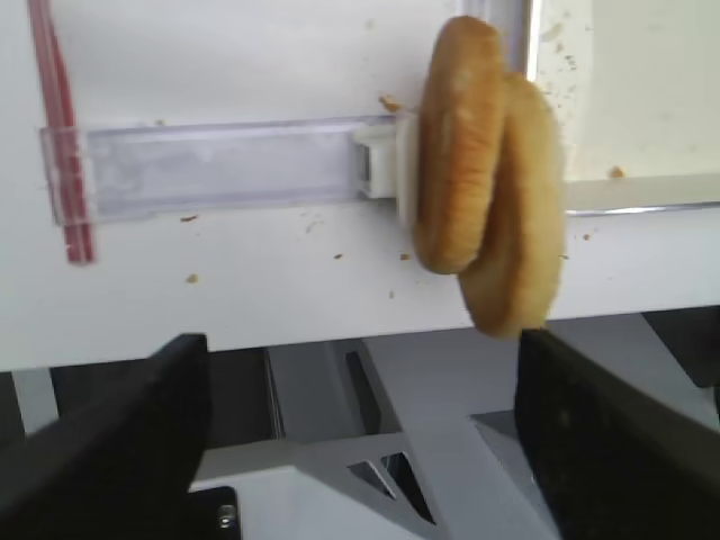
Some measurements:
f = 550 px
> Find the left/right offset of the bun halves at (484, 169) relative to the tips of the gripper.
1.3 inches to the right.
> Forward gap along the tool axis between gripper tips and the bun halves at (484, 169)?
1.9 inches.
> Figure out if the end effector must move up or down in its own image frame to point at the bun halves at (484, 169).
Up.
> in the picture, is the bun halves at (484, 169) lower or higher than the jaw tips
Higher.
